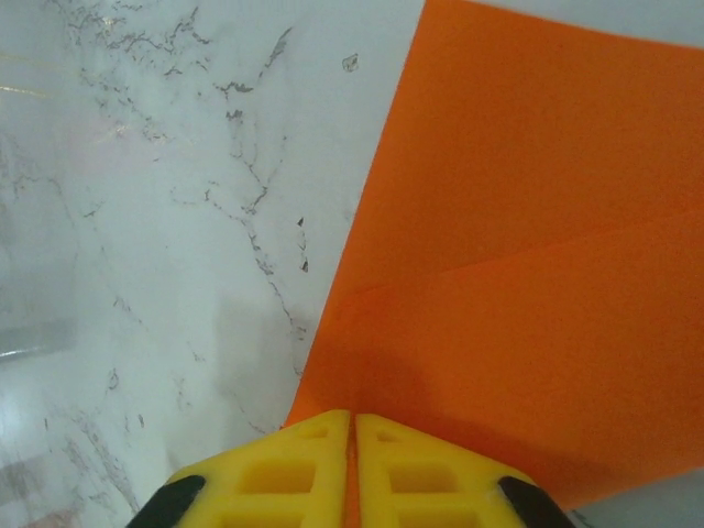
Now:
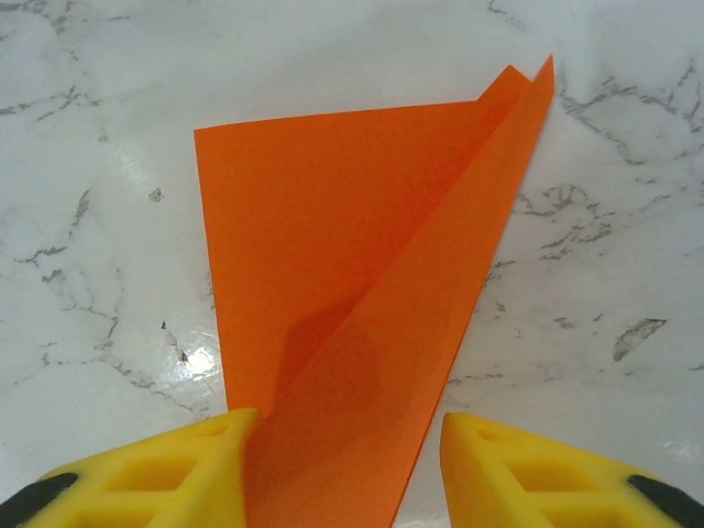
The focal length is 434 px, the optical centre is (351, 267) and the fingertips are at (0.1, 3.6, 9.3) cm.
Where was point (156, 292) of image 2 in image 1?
[307, 181]
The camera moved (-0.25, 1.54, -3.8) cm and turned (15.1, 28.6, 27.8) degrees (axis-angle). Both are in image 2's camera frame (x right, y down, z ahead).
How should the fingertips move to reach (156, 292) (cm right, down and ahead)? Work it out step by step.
Same point in image 1: (307, 181)
Lens distortion: small
Corrected for the turn = (307, 181) rotated by (-15.1, -28.6, -27.8) degrees = (49, 386)
Shift in x = 49 - 156 = -107 px
Pixels from centre = 49 - 351 = -302 px
Depth = (focal length × move right - pixels from centre × move ahead) / shift = (434 × (-0.25) - (-302) × (-3.8)) / (-107) = (-108.5 - 1147.6) / (-107) = -1256.1 / (-107) = 11.7 cm
Right of the camera = (x - centre x) × depth / focal length = (156 - 351) × 11.7 / 434 = -5.3 cm
Down from the camera = (y - centre y) × depth / focal length = (292 - 267) × 11.7 / 434 = 0.7 cm
Offset = (right, down, depth) - fingertips = (-5.3, 0.7, 11.7) - (0.1, 3.6, 9.3) = (-5.4, -2.9, 2.4) cm
Between the fingers? no
